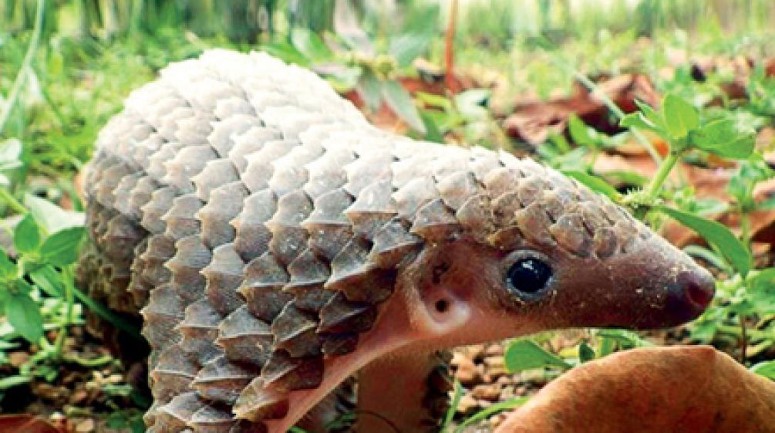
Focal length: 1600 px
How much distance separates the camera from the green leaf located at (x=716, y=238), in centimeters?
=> 41.8
